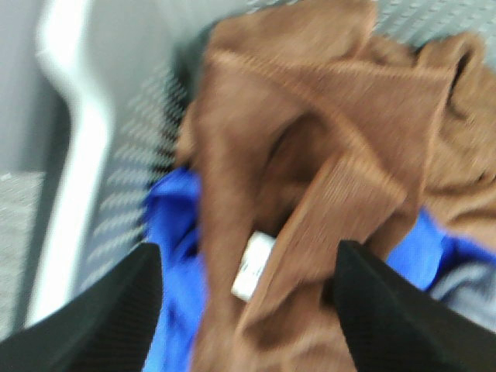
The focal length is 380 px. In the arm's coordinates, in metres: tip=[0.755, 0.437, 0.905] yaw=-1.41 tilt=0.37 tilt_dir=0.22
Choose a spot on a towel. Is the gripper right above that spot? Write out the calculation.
Towel: at (310, 132)
Where the gripper would land: (246, 237)
Gap right in the image: about 0.033 m
Gap up in the image: about 0.052 m
Image right, in the arm's axes = (cos(yaw), sin(yaw)) = (cos(-1.41), sin(-1.41)) = (0.160, -0.987)
Image up, in the arm's axes = (-sin(yaw), cos(yaw)) = (0.987, 0.160)
Move = gap right * image right + gap up * image up = 0.033 * (0.160, -0.987) + 0.052 * (0.987, 0.160) = (0.057, -0.024) m
New position = tip + move = (0.755, 0.437) + (0.057, -0.024) = (0.812, 0.413) m
Length of the move = sqrt(0.057^2 + (-0.024)^2) = 0.062 m
Lined up (within 0.02 m)? 0.062 >= 0.02, so no
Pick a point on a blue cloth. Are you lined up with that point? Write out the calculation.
Blue cloth: at (174, 225)
Where the gripper would land: (246, 237)
Gap right in the image: about -0.040 m
Gap up in the image: about 0.000 m
Image right, in the arm's axes = (cos(yaw), sin(yaw)) = (cos(-1.41), sin(-1.41)) = (0.160, -0.987)
Image up, in the arm's axes = (-sin(yaw), cos(yaw)) = (0.987, 0.160)
Move = gap right * image right + gap up * image up = -0.040 * (0.160, -0.987) + 0.000 * (0.987, 0.160) = (-0.006, 0.039) m
New position = tip + move = (0.755, 0.437) + (-0.006, 0.039) = (0.749, 0.476) m
Length of the move = sqrt((-0.006)^2 + 0.039^2) = 0.039 m
Lined up (within 0.02 m)? 0.039 >= 0.02, so no
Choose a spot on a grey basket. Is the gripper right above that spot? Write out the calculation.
Grey basket: at (132, 155)
Where the gripper would land: (246, 237)
Gap right in the image: about -0.053 m
Gap up in the image: about 0.038 m
Image right, in the arm's axes = (cos(yaw), sin(yaw)) = (cos(-1.41), sin(-1.41)) = (0.160, -0.987)
Image up, in the arm's axes = (-sin(yaw), cos(yaw)) = (0.987, 0.160)
Move = gap right * image right + gap up * image up = -0.053 * (0.160, -0.987) + 0.038 * (0.987, 0.160) = (0.029, 0.058) m
New position = tip + move = (0.755, 0.437) + (0.029, 0.058) = (0.784, 0.495) m
Length of the move = sqrt(0.029^2 + 0.058^2) = 0.065 m
Lined up (within 0.02 m)? 0.065 >= 0.02, so no
